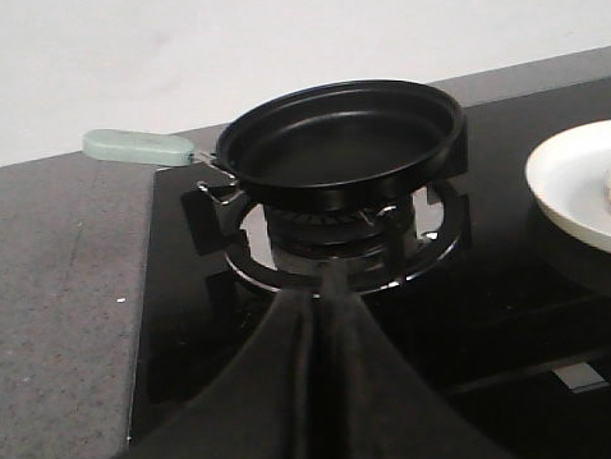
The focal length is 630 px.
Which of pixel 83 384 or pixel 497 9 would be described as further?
pixel 497 9

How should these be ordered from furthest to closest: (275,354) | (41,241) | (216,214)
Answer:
1. (41,241)
2. (216,214)
3. (275,354)

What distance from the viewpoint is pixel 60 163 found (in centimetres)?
66.9

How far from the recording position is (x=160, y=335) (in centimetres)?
39.8

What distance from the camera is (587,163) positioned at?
1.551 ft

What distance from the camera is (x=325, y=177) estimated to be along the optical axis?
41.8 cm

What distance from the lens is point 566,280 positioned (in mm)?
378

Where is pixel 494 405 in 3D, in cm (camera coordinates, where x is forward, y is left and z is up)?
(31.1, -9.2, -8.6)

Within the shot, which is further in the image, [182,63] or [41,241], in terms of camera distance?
[182,63]

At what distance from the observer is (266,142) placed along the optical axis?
0.464 m

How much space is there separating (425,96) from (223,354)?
225 mm

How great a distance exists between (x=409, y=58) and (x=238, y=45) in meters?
0.192

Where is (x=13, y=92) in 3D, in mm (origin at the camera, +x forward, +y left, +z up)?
(641, 295, 139)

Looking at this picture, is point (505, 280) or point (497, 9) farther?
point (497, 9)

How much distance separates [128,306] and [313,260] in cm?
13.0

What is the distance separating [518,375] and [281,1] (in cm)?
46.0

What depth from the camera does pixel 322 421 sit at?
0.310ft

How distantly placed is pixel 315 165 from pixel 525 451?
226 millimetres

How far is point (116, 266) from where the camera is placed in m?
0.480

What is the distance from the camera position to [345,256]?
0.413 meters

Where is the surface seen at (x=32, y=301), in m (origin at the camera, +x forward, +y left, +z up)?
(0.457, 0.193, -0.050)

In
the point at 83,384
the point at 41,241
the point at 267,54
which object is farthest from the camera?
the point at 267,54

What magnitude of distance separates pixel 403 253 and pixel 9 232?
35.0 centimetres
